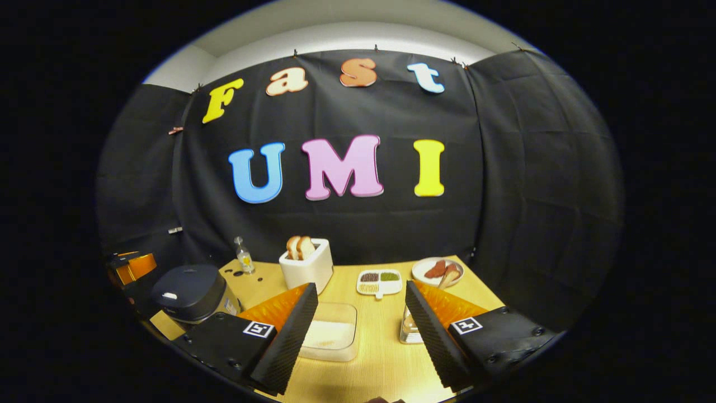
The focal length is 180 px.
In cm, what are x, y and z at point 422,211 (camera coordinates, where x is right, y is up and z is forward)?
(30.9, -3.0, 82.8)

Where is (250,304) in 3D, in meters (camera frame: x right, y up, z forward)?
(-0.367, -0.378, 0.439)

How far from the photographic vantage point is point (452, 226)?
85.1 centimetres

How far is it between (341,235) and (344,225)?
0.06m

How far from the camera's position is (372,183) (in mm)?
795

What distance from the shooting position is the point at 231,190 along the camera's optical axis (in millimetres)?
743

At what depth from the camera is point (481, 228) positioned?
2.769 ft

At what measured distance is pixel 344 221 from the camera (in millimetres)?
810

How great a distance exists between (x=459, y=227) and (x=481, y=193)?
25.8 centimetres

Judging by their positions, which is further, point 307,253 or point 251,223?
point 251,223

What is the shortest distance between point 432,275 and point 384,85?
1.02 metres

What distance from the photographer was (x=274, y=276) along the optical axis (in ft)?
2.11

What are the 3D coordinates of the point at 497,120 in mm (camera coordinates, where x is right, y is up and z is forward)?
(775, 548, 656)

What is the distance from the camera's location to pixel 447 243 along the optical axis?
0.86 m

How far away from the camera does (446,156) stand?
798mm

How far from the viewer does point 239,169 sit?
730mm

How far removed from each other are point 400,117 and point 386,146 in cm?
20.0

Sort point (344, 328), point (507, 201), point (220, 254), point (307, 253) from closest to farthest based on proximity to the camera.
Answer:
point (344, 328) → point (307, 253) → point (507, 201) → point (220, 254)

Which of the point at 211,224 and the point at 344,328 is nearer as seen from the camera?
the point at 344,328

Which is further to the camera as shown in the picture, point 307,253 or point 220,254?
point 220,254

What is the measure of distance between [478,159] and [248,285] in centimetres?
132.0

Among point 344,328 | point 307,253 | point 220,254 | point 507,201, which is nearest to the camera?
point 344,328

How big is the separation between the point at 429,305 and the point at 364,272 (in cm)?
61.2
